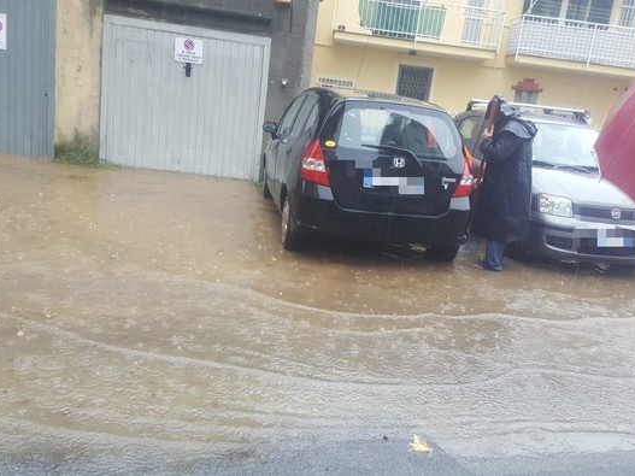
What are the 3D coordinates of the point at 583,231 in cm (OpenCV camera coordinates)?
(276, -6, 666)

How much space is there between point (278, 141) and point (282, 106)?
2.49 meters

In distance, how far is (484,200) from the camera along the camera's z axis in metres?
6.75

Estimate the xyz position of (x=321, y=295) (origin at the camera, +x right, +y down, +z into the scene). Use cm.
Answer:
(3, 49, 555)

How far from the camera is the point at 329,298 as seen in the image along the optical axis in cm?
552

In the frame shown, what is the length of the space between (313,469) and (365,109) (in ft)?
12.6

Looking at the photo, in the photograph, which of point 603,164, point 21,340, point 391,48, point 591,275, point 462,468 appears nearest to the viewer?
point 603,164

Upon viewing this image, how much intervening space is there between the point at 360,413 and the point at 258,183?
6.99 metres

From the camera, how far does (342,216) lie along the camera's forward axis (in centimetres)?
605

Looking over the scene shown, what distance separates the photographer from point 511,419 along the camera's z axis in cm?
376

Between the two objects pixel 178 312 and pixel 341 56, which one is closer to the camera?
pixel 178 312

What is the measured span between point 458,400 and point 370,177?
259cm

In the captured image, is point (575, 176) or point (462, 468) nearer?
point (462, 468)

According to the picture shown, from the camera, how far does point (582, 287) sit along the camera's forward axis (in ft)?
21.8

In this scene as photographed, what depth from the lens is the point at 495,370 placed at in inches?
174

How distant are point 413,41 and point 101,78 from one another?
419 inches

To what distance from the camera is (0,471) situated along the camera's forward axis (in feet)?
9.70

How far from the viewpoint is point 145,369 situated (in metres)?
3.98

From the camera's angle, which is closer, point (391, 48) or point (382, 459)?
point (382, 459)

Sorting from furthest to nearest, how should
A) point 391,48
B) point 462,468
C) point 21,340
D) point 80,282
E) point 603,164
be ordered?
point 391,48 > point 80,282 > point 21,340 > point 462,468 > point 603,164

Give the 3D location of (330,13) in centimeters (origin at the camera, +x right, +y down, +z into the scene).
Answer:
(38, -637, 1870)

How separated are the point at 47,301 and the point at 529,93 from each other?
17.8 meters

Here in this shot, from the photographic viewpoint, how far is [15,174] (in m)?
8.97
